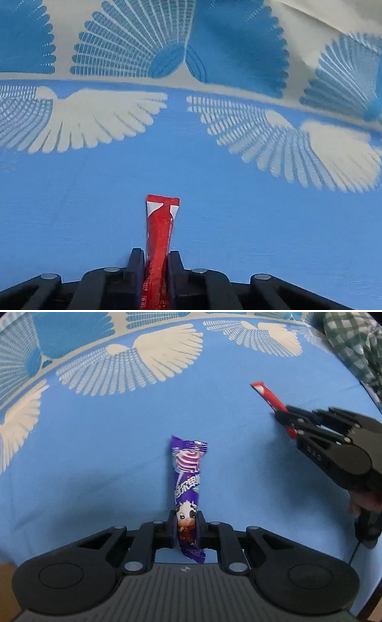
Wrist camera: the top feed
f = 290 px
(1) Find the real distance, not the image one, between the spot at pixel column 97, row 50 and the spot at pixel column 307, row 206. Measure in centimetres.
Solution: 29.4 centimetres.
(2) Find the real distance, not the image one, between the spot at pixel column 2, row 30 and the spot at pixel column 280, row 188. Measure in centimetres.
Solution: 39.2 centimetres.
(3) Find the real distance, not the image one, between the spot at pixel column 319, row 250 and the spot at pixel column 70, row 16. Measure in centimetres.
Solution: 36.6 centimetres.
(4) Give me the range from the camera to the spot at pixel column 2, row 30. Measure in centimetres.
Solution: 30.4 centimetres.
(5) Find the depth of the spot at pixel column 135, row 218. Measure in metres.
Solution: 0.187 metres.
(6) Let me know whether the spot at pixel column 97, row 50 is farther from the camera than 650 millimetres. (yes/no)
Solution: No.
